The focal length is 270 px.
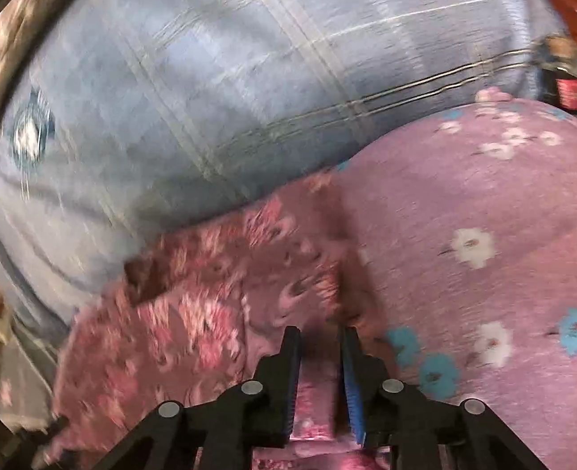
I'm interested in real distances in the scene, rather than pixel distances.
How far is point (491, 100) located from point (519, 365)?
0.259 meters

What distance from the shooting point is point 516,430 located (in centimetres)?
6.2

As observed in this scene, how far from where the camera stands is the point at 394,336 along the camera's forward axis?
0.121 meters

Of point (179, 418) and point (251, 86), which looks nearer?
point (179, 418)

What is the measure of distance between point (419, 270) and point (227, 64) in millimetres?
234

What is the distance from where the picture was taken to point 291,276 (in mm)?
165

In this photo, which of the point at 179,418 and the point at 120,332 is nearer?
the point at 179,418

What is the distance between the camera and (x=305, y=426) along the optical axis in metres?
0.090

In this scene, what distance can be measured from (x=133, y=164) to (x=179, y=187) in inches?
2.62

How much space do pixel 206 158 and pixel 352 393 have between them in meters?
0.250

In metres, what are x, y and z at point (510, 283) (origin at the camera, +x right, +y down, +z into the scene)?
(0.112, 0.022, 0.103)

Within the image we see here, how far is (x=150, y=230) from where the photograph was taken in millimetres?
313

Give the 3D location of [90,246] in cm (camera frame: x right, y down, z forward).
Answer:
(-30.4, 0.9, 33.5)

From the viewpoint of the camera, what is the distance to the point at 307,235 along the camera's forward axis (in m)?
0.188

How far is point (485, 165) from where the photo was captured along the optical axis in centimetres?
15.5

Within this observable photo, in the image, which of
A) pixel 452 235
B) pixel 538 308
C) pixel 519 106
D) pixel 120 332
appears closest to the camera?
pixel 538 308

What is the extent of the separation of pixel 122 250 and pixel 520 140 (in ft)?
1.522

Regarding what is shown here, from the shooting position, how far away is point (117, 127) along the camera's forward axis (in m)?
0.248

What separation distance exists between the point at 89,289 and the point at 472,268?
1.751ft

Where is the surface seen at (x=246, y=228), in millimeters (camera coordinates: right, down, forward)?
(-38, -6, 241)

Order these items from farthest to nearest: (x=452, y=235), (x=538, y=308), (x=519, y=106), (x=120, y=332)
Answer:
(x=120, y=332), (x=519, y=106), (x=452, y=235), (x=538, y=308)

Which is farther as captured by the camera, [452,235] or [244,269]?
[244,269]

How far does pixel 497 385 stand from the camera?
80 mm
